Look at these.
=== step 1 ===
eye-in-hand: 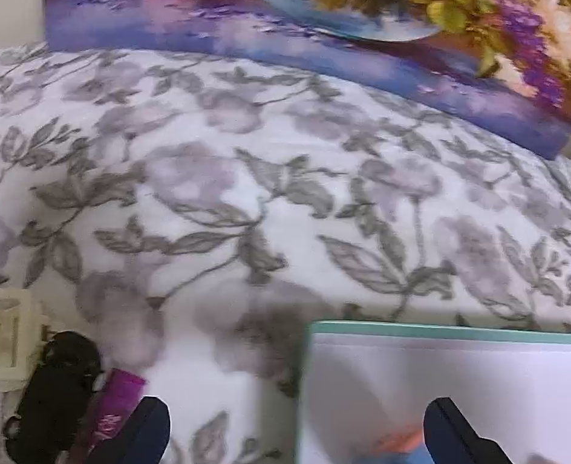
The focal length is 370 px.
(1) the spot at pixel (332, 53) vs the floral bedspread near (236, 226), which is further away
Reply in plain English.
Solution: The spot at pixel (332, 53) is further.
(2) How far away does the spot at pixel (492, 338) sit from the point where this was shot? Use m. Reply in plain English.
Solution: That's 0.195 m.
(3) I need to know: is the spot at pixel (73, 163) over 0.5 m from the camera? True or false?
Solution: false
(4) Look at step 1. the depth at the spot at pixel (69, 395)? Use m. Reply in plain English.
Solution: 0.141 m or so.
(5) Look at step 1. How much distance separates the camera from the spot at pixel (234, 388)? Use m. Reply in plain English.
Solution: It's about 0.177 m away.
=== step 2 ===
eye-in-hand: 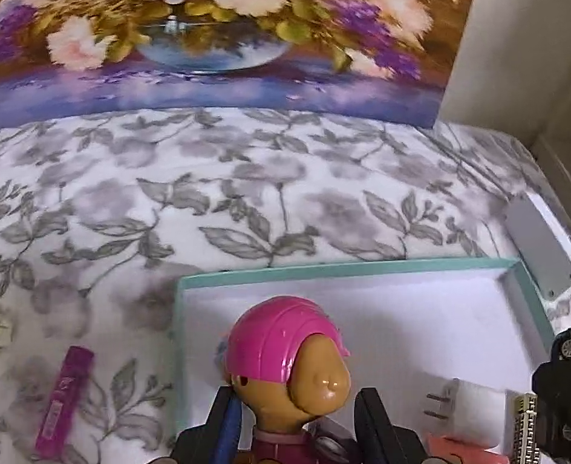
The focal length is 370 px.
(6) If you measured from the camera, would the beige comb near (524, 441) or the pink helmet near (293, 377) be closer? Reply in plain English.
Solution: The pink helmet is nearer the lens.
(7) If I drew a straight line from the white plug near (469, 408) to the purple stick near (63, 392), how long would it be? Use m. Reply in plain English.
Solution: 0.269 m or so.
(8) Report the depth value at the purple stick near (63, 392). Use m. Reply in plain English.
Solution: About 0.196 m from the camera.
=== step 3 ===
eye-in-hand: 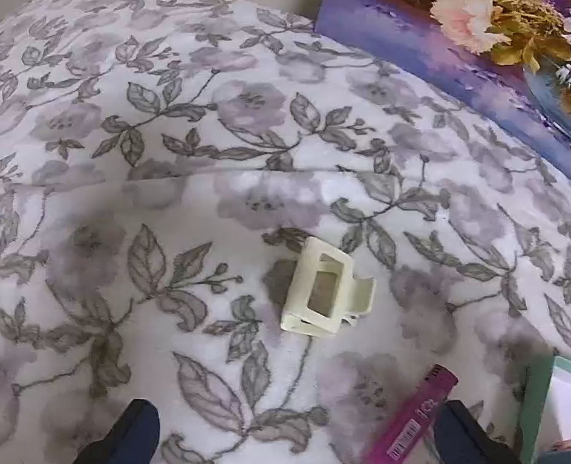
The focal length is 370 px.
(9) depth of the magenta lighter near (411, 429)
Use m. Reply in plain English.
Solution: The camera is 0.188 m from the magenta lighter near (411, 429).
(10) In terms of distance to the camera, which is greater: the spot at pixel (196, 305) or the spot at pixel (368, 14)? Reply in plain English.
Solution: The more distant is the spot at pixel (368, 14).
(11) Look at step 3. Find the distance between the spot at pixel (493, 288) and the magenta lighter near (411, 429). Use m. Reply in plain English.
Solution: roughly 0.133 m
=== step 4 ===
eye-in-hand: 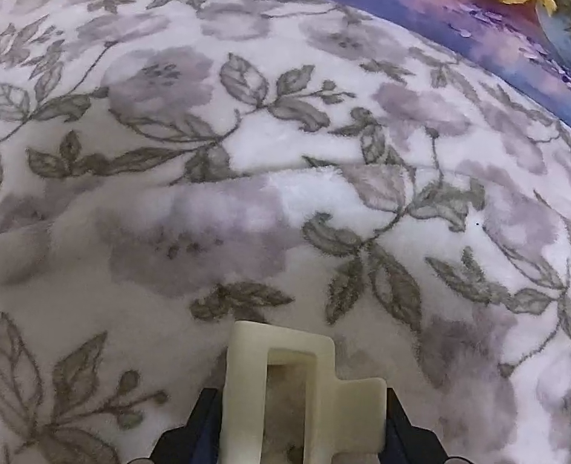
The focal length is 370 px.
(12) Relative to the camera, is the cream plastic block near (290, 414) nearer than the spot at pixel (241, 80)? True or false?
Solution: true
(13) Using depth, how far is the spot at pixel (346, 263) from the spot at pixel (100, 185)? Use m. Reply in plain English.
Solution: Roughly 0.114 m in a straight line.
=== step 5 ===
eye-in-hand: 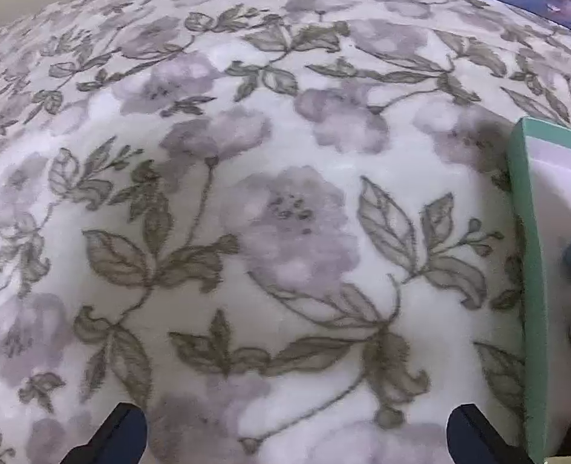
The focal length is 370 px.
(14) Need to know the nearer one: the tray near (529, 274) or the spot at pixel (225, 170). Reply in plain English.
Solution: The tray near (529, 274) is the nearer one.
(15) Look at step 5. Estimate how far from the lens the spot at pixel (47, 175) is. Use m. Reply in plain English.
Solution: Close to 0.228 m.
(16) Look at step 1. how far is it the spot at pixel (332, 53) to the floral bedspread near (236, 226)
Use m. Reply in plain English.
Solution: approx 0.206 m
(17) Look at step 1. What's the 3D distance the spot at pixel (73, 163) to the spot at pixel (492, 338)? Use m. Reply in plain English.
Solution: Somewhere around 0.307 m.
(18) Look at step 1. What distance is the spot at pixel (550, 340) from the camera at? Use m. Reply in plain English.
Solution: Approximately 0.201 m.
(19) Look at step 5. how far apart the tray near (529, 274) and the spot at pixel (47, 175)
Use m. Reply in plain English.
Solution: Estimated: 0.302 m.
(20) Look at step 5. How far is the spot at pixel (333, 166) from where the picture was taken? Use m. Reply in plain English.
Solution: About 0.200 m.
